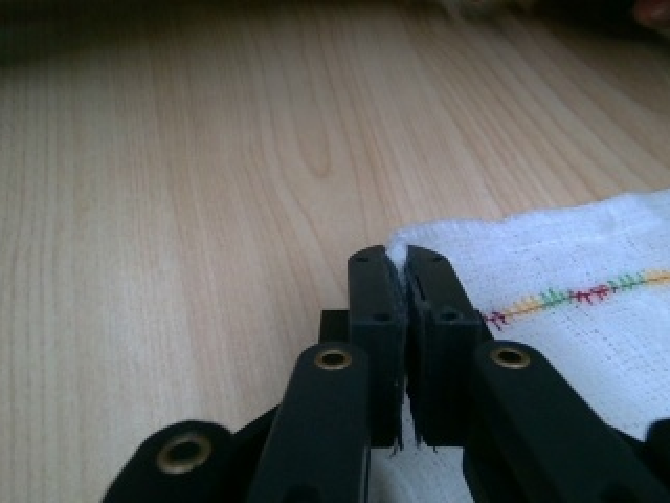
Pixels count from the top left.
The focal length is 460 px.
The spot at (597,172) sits 14.3 cm from the camera.
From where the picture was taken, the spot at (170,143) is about 13.8 cm away.
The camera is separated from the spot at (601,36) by 17.6 cm.
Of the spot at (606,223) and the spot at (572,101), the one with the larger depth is the spot at (572,101).
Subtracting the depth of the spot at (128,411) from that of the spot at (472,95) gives 5.3 cm.
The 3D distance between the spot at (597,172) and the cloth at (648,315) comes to 4.9 cm.
